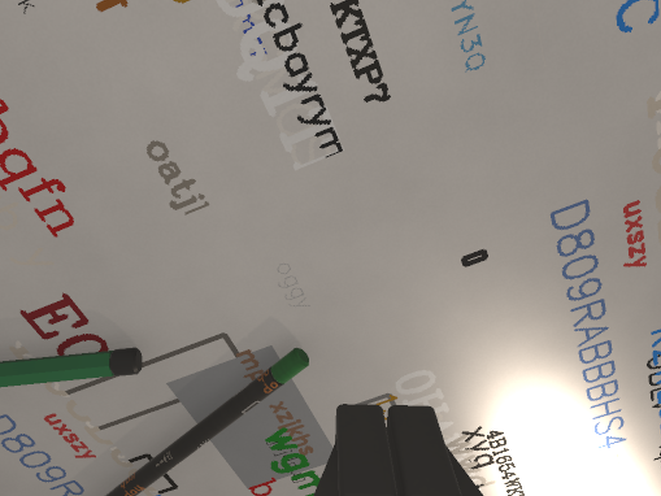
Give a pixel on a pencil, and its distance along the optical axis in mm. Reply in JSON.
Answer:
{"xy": [25, 372], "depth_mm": 192}

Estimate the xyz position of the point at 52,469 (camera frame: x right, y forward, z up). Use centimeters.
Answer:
(-11.4, 22.9, -9.1)

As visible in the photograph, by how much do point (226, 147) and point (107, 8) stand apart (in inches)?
1.82

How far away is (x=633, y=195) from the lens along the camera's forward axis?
186mm

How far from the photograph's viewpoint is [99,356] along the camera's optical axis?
7.66 inches

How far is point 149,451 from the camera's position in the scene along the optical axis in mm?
228

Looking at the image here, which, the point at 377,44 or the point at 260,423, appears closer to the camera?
the point at 377,44

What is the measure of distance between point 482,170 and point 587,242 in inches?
1.92

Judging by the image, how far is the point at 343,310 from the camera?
0.200 metres

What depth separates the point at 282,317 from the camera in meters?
0.199

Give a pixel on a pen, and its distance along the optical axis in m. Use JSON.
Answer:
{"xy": [199, 434], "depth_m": 0.215}

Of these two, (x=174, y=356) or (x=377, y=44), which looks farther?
(x=174, y=356)

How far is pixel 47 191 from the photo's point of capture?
0.168 m

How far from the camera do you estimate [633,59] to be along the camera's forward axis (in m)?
0.163

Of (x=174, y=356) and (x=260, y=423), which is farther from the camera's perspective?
(x=260, y=423)

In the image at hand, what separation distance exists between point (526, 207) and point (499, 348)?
0.060m

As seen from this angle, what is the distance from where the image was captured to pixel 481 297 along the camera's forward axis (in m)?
0.202

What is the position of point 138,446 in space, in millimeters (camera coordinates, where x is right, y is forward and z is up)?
(-78, 226, -80)
